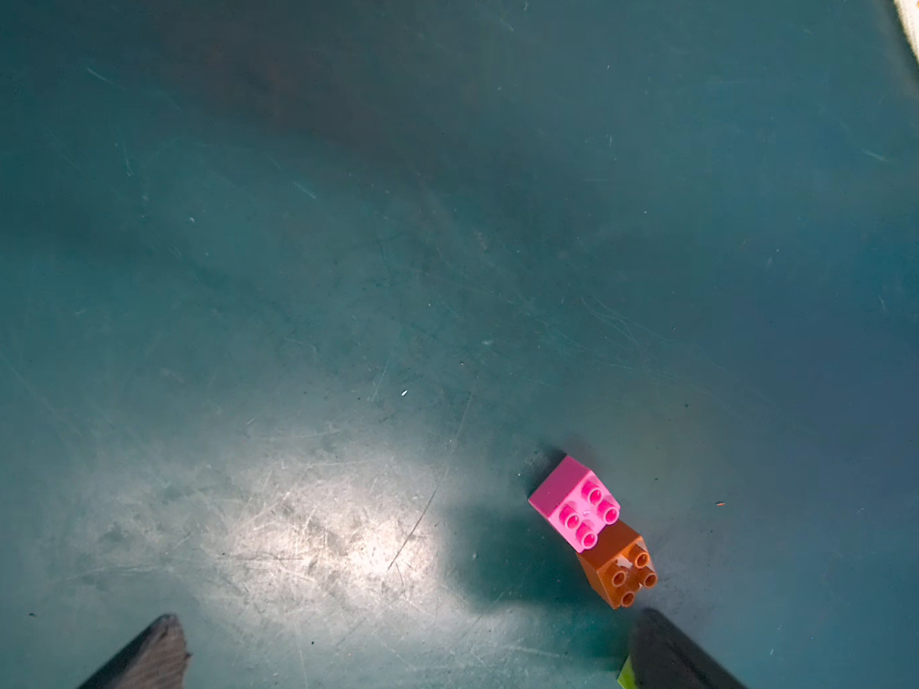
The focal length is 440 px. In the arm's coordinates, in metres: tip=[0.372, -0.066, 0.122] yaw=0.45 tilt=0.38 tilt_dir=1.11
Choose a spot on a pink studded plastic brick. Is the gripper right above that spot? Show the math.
Pink studded plastic brick: pixel (572, 497)
Spot straight below the gripper: (336, 413)
Gap right in the image ≈ 0.110 m
Gap up in the image ≈ -0.048 m
Image right, in the arm's axes = (cos(yaw), sin(yaw)) = (cos(0.45), sin(0.45)) = (0.900, 0.435)
Image up, in the arm's axes = (-sin(yaw), cos(yaw)) = (-0.435, 0.900)
Move = gap right * image right + gap up * image up = 0.110 * (0.900, 0.435) + (-0.048) * (-0.435, 0.900) = (0.120, 0.005) m
Goal = tip + move = (0.372, -0.066) + (0.120, 0.005) = (0.492, -0.061) m
Length of the move = sqrt(0.120^2 + 0.005^2) = 0.120 m
Lined up (within 0.02 m)? 0.120 >= 0.02, so no
